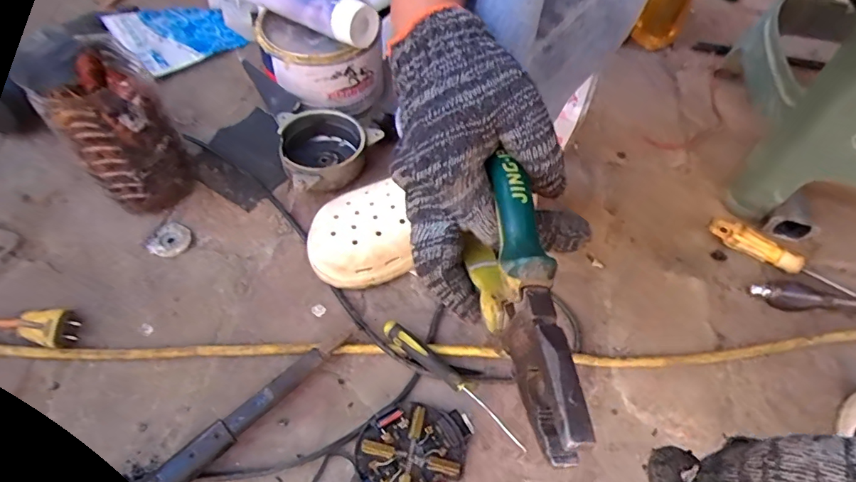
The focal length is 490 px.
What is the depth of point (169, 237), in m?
0.522
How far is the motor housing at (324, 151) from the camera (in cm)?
58.4
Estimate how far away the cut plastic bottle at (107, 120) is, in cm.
51.6
